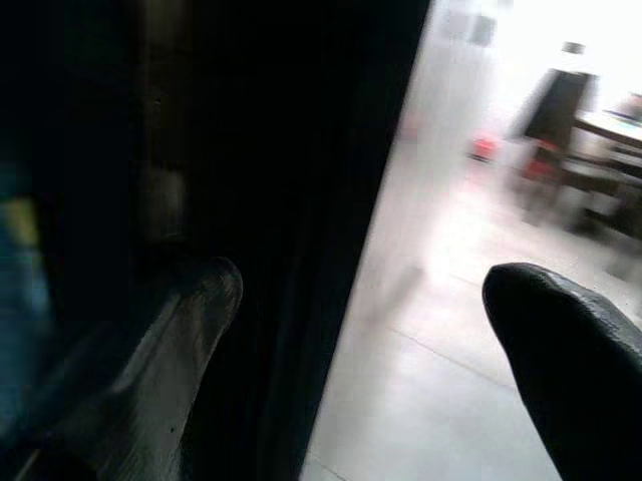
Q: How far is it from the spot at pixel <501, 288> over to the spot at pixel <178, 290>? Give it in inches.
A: 2.8
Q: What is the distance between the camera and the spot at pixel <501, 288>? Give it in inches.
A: 3.7
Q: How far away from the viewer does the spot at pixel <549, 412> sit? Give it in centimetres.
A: 7.7
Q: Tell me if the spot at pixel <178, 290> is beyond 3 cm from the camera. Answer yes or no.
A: yes
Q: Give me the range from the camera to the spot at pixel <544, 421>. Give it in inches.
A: 3.1
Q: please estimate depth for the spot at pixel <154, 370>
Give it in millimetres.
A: 68
